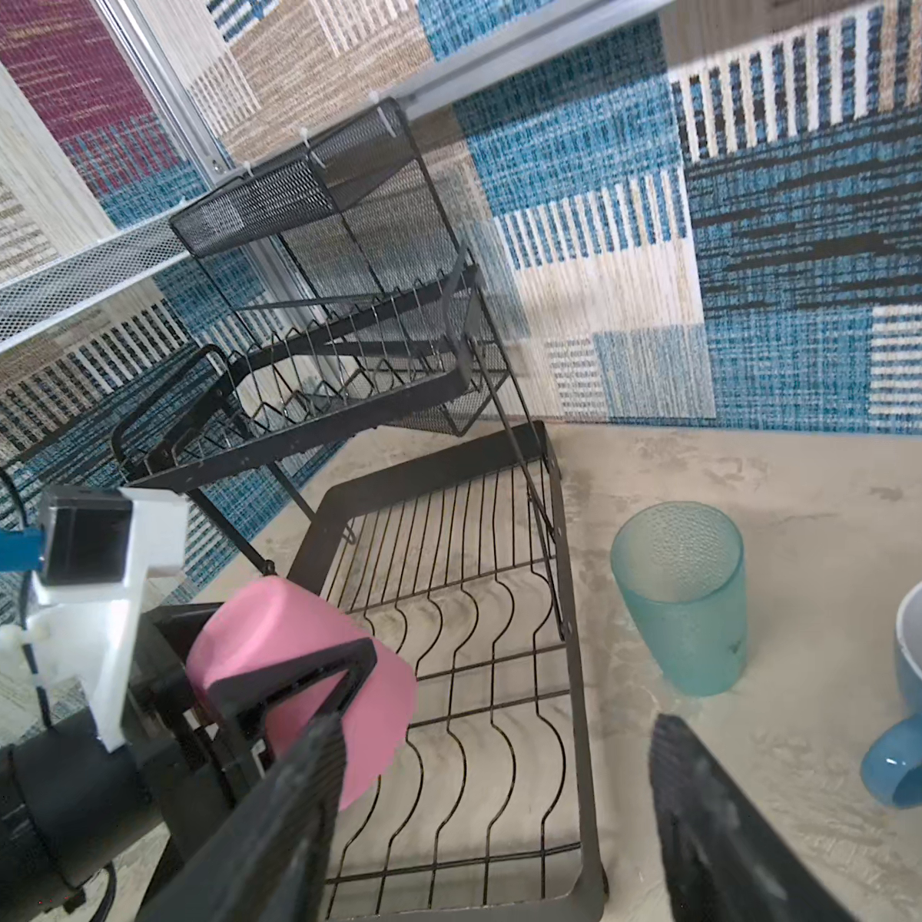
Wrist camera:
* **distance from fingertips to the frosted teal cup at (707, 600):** 23 cm
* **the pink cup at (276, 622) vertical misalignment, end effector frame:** down 9 cm
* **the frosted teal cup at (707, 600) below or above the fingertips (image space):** above
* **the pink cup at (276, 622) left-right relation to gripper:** left
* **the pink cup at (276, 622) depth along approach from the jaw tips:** 12 cm
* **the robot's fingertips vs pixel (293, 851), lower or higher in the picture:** higher
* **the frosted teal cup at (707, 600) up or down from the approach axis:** down
